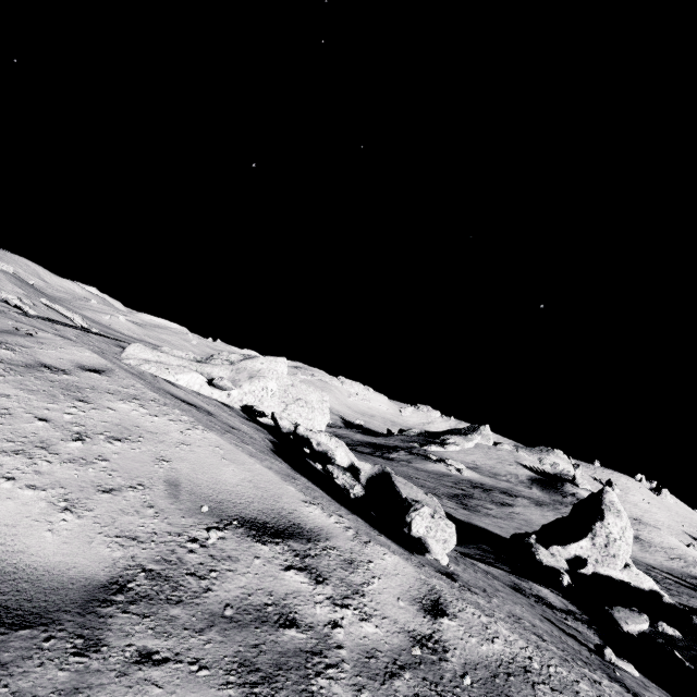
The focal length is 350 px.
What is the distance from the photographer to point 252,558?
2354 mm

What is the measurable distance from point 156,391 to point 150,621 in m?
3.24

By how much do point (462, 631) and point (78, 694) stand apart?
2.42m

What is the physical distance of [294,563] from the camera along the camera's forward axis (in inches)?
97.7

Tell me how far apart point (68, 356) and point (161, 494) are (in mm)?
2532

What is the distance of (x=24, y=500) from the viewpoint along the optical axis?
6.57ft

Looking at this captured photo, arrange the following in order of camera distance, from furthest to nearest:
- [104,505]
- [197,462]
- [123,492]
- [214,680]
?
[197,462] → [123,492] → [104,505] → [214,680]

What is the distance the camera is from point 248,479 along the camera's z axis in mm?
3236

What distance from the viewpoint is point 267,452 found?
5.16 metres

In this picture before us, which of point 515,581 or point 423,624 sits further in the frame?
point 515,581

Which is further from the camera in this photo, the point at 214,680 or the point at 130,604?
the point at 130,604

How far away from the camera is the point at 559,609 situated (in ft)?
27.4

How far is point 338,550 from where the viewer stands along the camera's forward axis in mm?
2836

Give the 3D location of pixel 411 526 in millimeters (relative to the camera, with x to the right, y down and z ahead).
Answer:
(598, 1699, 3326)

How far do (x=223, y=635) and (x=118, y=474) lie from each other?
143 cm

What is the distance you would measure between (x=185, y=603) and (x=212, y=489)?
1063mm

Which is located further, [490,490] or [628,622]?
[490,490]

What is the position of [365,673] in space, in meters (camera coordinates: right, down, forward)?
(0.09, 1.73, 1.85)

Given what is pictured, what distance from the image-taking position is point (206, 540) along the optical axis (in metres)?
2.32

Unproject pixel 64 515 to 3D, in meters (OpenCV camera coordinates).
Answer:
(-1.65, 0.97, 2.03)

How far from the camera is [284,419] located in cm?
688

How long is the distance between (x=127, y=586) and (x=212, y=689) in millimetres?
716

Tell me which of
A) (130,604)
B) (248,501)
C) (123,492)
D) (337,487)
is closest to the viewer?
(130,604)
